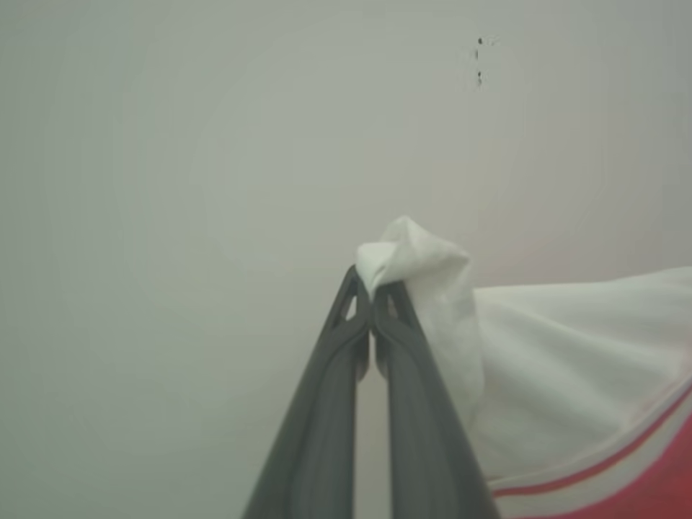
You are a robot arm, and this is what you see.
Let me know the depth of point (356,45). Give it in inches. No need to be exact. roughly 14 inches
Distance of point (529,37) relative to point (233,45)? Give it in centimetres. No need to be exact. roughly 28 centimetres
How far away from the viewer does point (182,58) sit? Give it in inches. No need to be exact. roughly 14 inches
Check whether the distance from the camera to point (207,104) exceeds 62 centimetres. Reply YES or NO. NO
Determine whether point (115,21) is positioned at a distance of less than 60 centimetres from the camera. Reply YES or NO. YES
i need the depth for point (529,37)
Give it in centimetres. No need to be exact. roughly 29 centimetres
